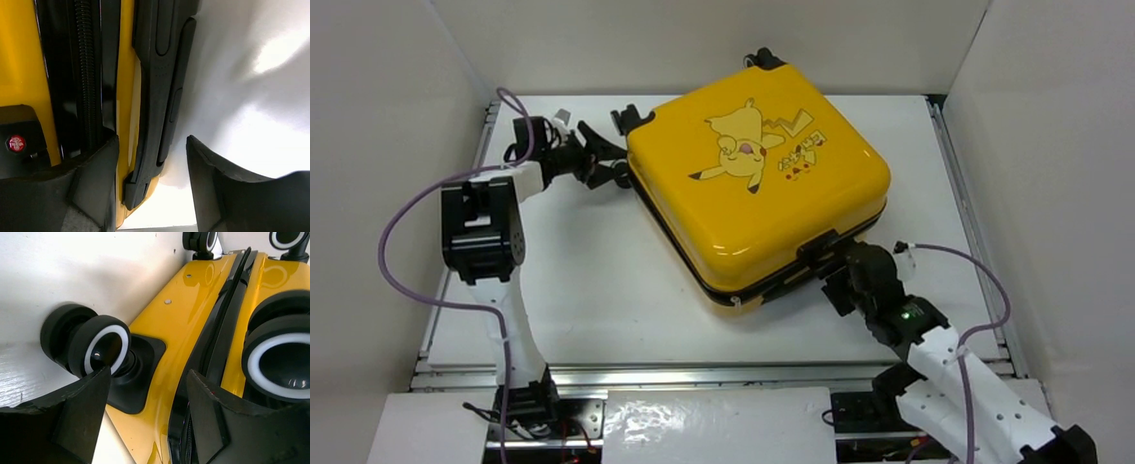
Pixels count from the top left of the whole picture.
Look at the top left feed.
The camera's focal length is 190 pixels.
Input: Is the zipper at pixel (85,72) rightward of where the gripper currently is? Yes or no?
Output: no
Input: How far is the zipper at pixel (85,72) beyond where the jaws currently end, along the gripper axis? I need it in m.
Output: 0.011 meters
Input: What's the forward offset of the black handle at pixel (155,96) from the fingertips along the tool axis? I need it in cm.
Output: 2.4 centimeters
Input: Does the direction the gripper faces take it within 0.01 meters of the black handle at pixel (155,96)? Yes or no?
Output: no
